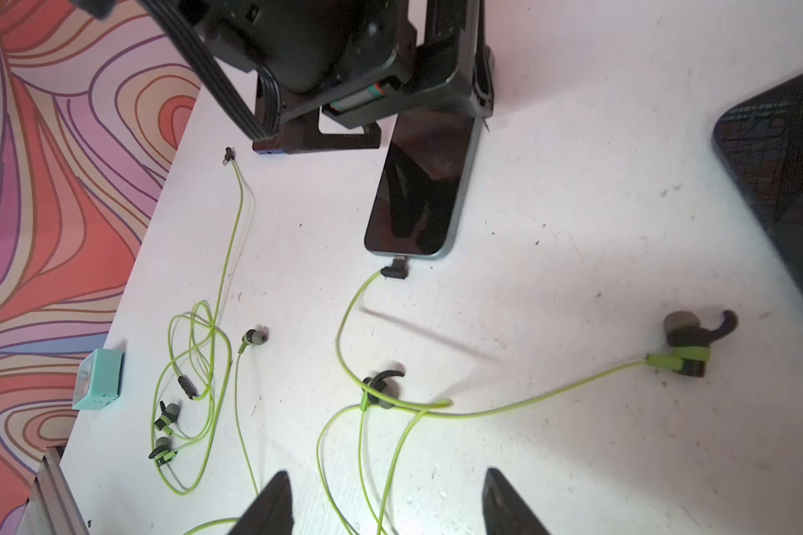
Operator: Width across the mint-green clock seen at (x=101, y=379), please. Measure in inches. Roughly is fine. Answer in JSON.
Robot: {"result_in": 2}
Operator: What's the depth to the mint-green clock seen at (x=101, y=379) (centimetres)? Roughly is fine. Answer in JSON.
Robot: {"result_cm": 42}
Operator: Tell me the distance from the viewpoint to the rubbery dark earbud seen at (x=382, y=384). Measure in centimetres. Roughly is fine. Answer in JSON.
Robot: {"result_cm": 21}
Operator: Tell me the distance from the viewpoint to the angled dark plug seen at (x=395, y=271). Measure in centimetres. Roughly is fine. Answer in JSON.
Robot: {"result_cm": 24}
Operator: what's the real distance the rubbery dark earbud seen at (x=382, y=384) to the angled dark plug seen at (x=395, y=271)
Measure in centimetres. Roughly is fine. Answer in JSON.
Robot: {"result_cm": 7}
